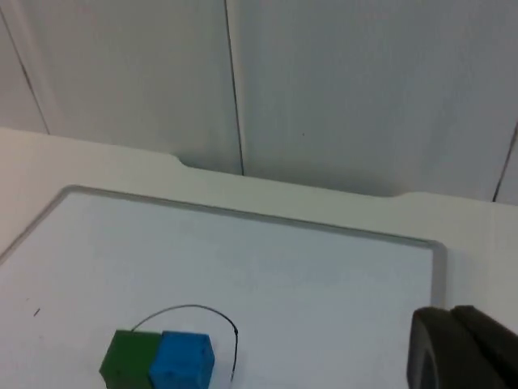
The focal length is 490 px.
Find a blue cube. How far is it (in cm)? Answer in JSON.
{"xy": [182, 365], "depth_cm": 48.7}
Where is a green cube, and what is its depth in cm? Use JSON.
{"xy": [130, 356], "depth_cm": 50.1}
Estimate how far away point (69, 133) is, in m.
0.924
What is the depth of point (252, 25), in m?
0.665
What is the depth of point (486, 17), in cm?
56.2
